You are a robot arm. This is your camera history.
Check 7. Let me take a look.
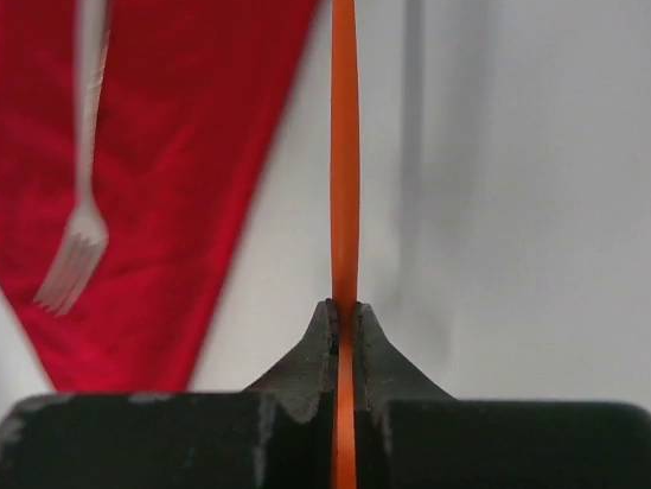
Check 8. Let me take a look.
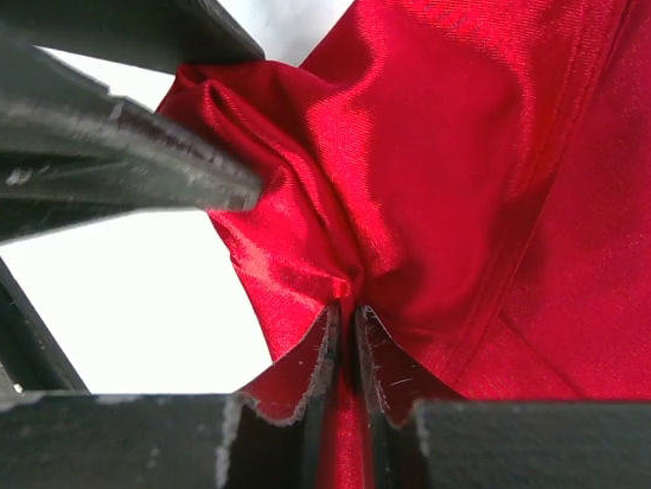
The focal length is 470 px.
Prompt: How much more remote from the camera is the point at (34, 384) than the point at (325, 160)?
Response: The point at (34, 384) sits 9.7 centimeters further back.

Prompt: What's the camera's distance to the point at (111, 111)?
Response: It's about 9.6 centimeters away.

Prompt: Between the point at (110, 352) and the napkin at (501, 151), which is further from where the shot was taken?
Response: The point at (110, 352) sits farther back.

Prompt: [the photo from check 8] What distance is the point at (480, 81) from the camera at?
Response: I'd say 13.2 centimeters.

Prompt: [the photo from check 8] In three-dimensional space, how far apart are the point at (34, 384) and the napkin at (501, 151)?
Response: It's about 24.4 centimeters.

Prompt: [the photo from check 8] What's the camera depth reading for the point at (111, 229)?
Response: About 20.5 centimeters from the camera.

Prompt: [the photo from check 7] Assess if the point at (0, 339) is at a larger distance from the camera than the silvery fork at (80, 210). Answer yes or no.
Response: Yes

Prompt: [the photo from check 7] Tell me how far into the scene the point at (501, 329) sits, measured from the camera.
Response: Around 19.3 centimeters.

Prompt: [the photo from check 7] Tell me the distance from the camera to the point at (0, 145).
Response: Roughly 27.9 centimeters from the viewpoint.

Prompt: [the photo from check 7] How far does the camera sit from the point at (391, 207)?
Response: Roughly 19.7 centimeters from the viewpoint.

